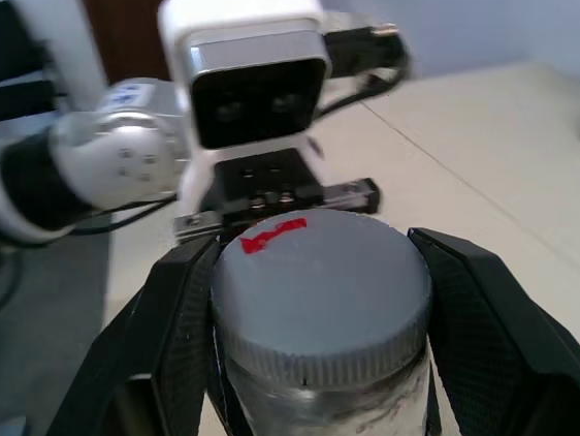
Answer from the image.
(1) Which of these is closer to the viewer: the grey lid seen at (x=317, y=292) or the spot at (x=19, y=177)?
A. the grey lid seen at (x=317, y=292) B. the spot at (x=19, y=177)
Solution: A. the grey lid seen at (x=317, y=292)
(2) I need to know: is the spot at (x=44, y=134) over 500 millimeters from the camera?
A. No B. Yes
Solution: A. No
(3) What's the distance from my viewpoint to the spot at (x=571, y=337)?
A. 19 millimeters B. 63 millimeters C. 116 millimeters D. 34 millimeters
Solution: B. 63 millimeters
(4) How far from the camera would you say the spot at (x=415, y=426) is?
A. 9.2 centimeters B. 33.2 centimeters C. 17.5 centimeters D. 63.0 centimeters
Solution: A. 9.2 centimeters
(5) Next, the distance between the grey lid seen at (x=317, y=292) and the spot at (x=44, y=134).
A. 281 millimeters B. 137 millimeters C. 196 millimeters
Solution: C. 196 millimeters
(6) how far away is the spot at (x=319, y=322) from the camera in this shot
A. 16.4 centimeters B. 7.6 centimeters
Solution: B. 7.6 centimeters
